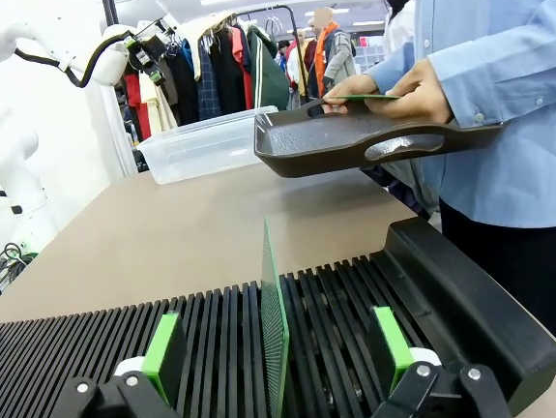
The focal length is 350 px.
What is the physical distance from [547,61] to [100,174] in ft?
6.828

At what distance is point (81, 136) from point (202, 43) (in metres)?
0.878

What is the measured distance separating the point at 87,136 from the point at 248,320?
6.356 ft

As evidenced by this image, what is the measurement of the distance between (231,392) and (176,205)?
1.524ft

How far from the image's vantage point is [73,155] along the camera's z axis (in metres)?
1.784

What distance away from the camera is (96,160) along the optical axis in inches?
72.04

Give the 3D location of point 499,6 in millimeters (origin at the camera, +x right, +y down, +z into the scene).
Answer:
(255, -235, 294)

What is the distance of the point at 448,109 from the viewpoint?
1.127ft

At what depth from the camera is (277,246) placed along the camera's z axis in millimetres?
391

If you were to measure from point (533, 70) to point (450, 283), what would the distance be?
9.50 inches

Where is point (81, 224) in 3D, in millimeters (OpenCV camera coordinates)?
(-391, 30, 621)

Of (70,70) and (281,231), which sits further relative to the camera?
(70,70)

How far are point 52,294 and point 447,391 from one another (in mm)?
445

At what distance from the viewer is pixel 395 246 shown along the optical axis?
0.268 metres

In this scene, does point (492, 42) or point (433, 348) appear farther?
point (492, 42)

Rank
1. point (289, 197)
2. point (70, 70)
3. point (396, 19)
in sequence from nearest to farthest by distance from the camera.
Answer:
1. point (289, 197)
2. point (70, 70)
3. point (396, 19)

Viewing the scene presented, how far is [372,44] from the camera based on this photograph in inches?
319.11

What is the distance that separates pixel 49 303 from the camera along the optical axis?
34.8 cm

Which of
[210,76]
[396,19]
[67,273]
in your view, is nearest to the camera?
[67,273]

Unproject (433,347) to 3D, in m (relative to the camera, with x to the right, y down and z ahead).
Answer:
(0.093, 0.082, 0.182)

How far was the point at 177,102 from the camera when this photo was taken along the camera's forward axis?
1891 millimetres

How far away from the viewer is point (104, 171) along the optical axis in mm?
1863

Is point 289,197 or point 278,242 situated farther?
point 289,197
